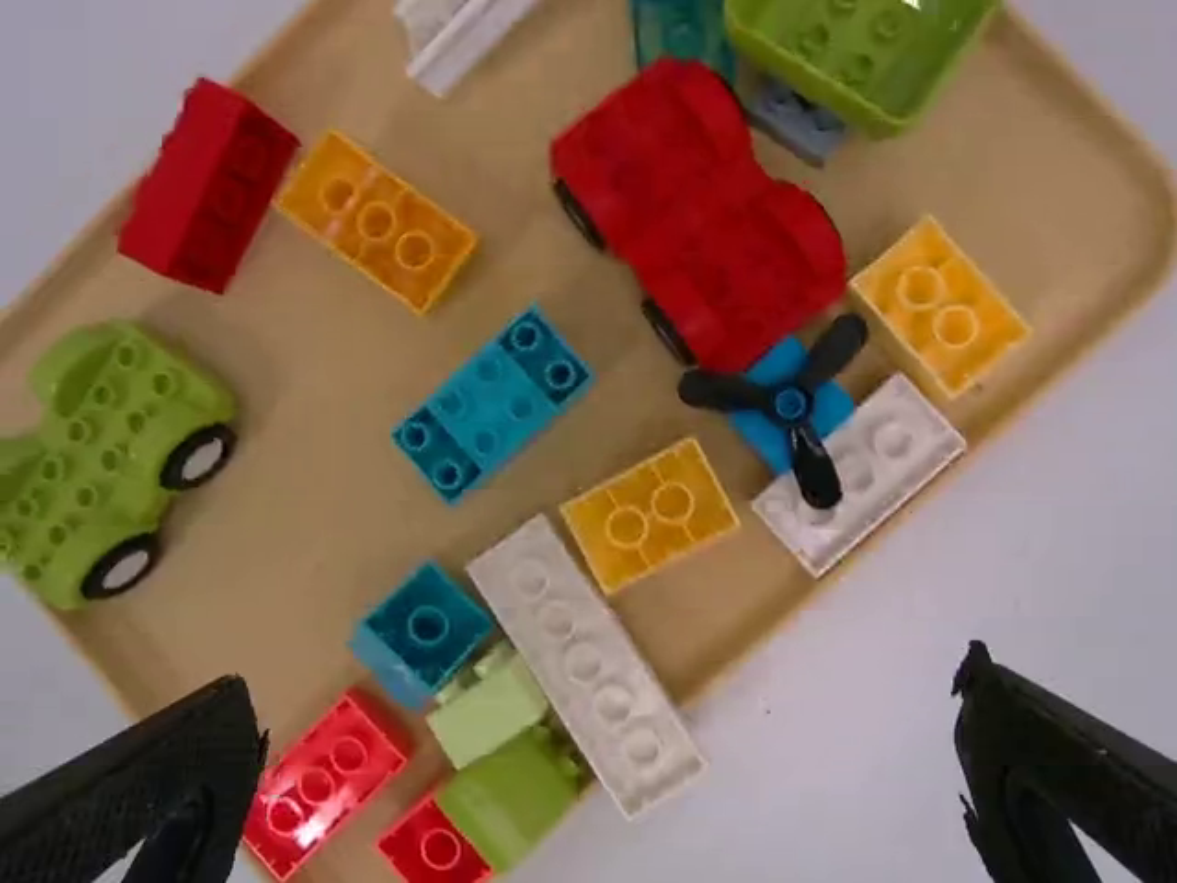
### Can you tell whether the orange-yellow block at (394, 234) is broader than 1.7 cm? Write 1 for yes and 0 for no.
1

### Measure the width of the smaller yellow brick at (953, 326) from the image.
3.3 cm

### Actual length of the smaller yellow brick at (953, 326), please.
4.7 cm

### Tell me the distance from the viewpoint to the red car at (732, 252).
22.0 cm

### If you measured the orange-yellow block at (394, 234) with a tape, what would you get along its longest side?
6.3 cm

